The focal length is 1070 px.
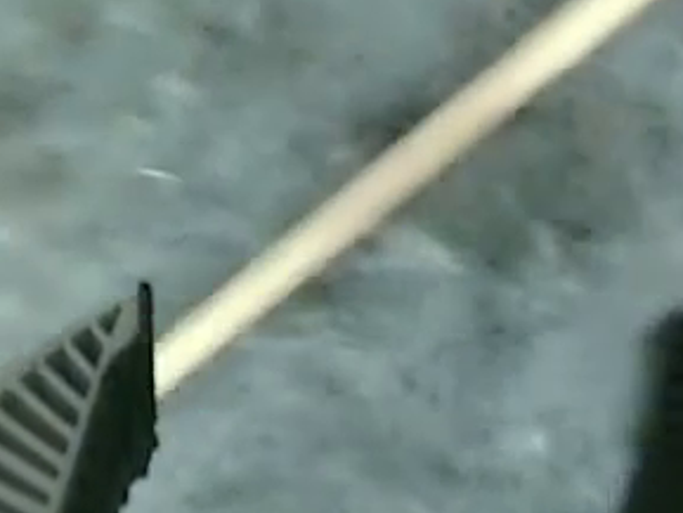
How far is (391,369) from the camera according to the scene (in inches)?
5.48

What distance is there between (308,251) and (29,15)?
44 mm

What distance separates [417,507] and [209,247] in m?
0.04

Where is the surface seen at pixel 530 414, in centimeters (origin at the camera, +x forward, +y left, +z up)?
(14.1, -2.3, -1.9)

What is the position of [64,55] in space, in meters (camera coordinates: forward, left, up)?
(0.123, 0.032, 0.023)

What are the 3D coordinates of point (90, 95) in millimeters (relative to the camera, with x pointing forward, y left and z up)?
(125, 30, 19)

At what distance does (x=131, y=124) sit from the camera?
0.13 m

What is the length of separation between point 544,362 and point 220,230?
43 millimetres

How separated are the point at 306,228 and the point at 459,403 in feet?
0.10

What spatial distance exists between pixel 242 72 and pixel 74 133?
0.87 inches

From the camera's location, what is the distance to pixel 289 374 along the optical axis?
139mm

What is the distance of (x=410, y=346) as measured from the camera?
13.8 centimetres

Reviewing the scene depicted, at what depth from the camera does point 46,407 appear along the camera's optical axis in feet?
0.34

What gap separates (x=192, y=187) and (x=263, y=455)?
0.123 ft

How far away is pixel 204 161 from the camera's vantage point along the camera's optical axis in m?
0.13

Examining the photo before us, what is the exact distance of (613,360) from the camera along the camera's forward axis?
138 millimetres

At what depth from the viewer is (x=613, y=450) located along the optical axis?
0.468 feet

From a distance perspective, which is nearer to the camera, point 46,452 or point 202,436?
point 46,452

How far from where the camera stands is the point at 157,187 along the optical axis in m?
0.13
